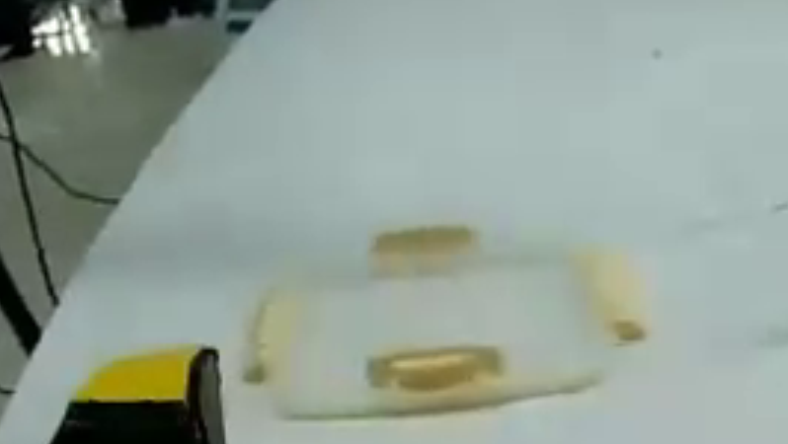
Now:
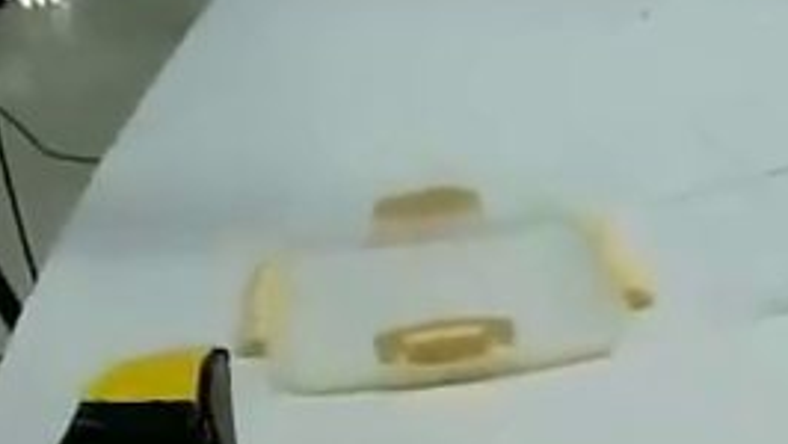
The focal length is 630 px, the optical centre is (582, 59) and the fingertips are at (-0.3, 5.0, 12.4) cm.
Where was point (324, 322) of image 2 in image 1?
[323, 351]
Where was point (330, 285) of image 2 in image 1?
[329, 315]
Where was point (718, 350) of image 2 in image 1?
[708, 381]
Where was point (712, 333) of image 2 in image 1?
[708, 364]
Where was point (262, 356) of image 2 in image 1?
[263, 382]
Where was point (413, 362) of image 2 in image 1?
[404, 388]
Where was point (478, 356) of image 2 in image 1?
[468, 383]
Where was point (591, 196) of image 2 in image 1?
[589, 233]
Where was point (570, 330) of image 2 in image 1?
[561, 360]
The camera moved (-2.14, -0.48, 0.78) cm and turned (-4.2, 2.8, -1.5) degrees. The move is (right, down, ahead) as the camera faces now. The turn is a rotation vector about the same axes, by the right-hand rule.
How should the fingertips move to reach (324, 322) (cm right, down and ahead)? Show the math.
Same point in image 1: (323, 351)
Lens distortion: too large to triangulate
Estimated depth ≈ 27.9 cm
Right of the camera ≈ -13.0 cm
Down from the camera ≈ 13.3 cm
From the fingertips = (right, down, depth) - fingertips = (-13.0, 13.3, 27.9) - (-0.3, 5.0, 12.4) = (-12.7, 8.3, 15.5) cm
Between the fingers? no
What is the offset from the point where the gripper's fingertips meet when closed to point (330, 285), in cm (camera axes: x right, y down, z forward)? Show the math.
Same point in image 1: (329, 315)
Lens distortion: too large to triangulate
Estimated depth ≈ 30.2 cm
Right of the camera ≈ -13.5 cm
Down from the camera ≈ 12.1 cm
From the fingertips = (right, down, depth) - fingertips = (-13.5, 12.1, 30.2) - (-0.3, 5.0, 12.4) = (-13.2, 7.1, 17.8) cm
Between the fingers? no
